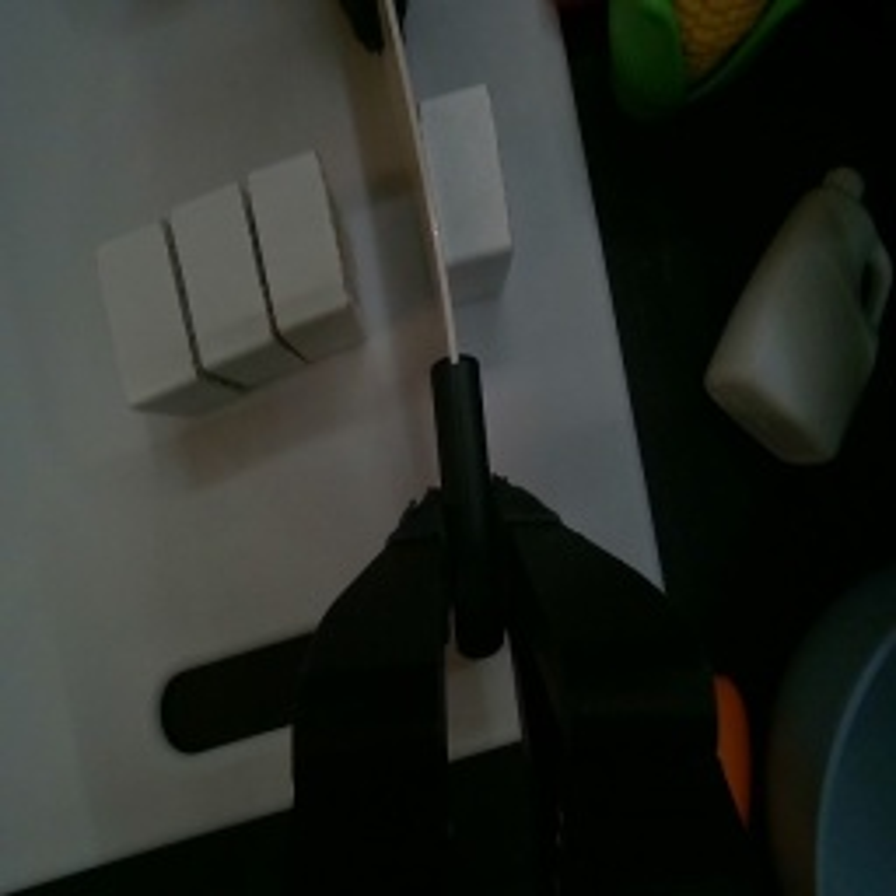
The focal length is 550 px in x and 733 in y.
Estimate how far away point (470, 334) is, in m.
0.19
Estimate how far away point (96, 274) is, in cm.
19.9
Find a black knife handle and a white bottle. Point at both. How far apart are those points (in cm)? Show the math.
Black knife handle: at (453, 439), depth ~ 12.4 cm
White bottle: at (813, 316), depth ~ 16.9 cm
Gap across the image ~ 11.6 cm
Depth gap = 16.9 - 12.4 = 4.5 cm
Distance = sqrt(gap across the image**2 + depth gap**2) = sqrt(11.6**2 + 4.5**2) = 12.4 cm
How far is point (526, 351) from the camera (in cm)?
19.3
